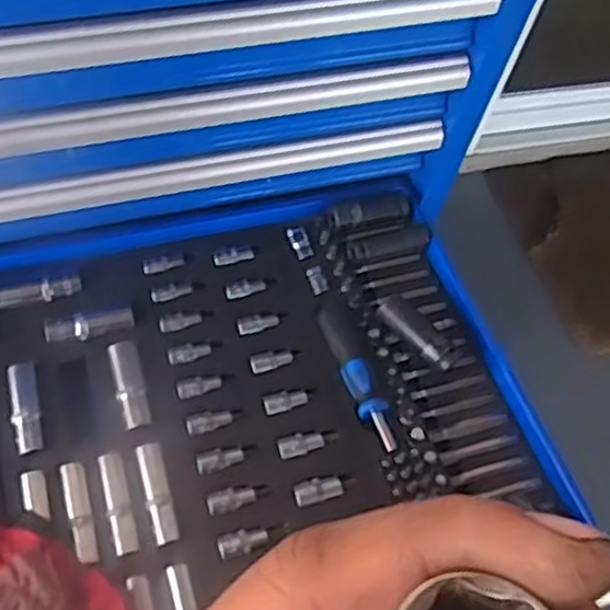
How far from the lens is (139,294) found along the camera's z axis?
71.2 cm

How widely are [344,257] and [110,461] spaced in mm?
294

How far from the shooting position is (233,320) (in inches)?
28.33

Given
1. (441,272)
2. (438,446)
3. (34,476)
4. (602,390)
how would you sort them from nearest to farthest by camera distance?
(34,476) → (438,446) → (441,272) → (602,390)

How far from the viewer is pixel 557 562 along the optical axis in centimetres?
12.3

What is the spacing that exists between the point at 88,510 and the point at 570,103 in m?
1.379

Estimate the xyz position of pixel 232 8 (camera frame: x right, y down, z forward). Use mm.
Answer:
(-64, -266, 670)

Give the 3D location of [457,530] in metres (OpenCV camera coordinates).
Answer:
(0.023, 0.034, 0.129)

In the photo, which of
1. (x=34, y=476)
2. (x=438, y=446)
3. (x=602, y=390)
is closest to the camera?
(x=34, y=476)

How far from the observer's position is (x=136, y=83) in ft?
2.333

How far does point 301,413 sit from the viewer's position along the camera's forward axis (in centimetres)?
68.4

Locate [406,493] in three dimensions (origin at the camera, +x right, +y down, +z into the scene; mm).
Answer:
(77, 145, 651)

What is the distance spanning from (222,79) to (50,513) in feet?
1.352

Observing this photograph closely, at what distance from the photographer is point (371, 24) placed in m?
0.669

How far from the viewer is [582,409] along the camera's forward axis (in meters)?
1.512

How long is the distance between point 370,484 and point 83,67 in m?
0.438

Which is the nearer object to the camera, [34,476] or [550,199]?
[34,476]

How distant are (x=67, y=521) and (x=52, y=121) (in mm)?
356

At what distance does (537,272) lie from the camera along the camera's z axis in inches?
63.29

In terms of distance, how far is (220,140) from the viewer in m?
0.796

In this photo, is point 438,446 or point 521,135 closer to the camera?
point 438,446

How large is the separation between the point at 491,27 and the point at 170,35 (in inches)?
11.00

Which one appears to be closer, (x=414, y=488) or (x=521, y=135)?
(x=414, y=488)
